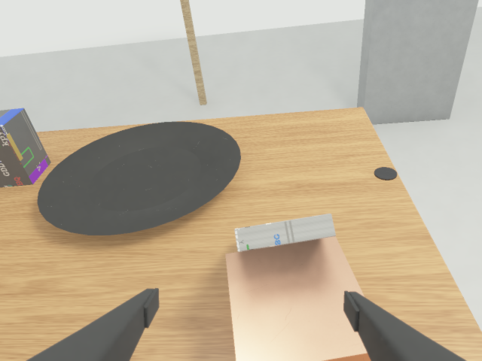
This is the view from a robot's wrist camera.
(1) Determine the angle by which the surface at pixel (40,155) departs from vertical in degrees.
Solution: 0°
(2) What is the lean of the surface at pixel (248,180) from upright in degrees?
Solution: 90°
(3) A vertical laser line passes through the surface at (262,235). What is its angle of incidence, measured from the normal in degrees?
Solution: 44°
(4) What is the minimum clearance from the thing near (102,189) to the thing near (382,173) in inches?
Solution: 6.1 inches
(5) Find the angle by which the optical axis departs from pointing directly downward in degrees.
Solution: 55°
